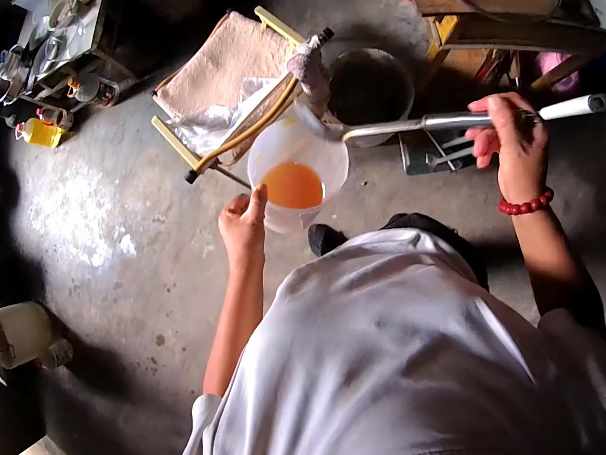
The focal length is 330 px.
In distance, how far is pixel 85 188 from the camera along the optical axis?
1645 millimetres

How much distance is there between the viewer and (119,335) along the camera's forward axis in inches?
66.36

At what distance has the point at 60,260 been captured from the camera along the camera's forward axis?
174.3cm

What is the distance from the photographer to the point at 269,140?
1.691ft

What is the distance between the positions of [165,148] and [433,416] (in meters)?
1.622

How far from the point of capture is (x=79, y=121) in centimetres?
154.3

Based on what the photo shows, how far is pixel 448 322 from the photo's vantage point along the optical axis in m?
0.232

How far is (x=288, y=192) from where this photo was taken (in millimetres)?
706

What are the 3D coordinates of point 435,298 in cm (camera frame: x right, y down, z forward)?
(11.0, 6.1, 25.3)

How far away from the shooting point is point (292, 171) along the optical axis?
68.7 cm

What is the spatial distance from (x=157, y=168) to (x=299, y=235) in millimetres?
798

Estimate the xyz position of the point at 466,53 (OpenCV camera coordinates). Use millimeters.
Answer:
(690, -747, 1124)

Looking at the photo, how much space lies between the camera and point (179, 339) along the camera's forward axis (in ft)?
5.223

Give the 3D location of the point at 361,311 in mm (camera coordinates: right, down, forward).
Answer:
(48, 71, 266)

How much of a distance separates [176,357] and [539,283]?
1.790 metres
